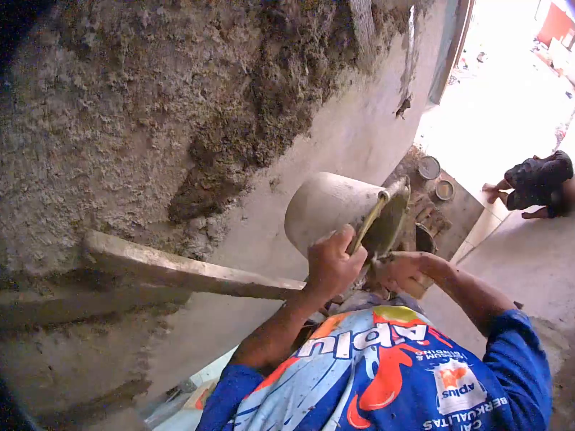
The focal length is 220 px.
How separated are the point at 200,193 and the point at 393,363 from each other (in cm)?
44.4

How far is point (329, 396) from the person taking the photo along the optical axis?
172 millimetres

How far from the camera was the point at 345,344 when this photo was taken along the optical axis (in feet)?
0.924

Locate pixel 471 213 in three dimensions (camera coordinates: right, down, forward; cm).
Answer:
(180.4, -4.9, 161.6)

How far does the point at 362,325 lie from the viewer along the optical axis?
330 mm

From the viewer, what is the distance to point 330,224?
380 mm

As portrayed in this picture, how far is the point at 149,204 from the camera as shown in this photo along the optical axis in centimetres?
35.0

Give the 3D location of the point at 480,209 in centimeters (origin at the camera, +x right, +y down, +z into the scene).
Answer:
(190.6, -9.3, 157.2)

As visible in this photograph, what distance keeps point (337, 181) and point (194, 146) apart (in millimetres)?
285

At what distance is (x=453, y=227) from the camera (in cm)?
175.6

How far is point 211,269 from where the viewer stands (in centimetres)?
44.5

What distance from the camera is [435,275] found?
1.126ft

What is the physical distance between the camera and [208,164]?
0.402 m

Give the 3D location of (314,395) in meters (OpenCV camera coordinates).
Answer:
(0.025, 0.194, 0.179)

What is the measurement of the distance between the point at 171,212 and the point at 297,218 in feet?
0.871

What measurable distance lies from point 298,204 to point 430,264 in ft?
0.967
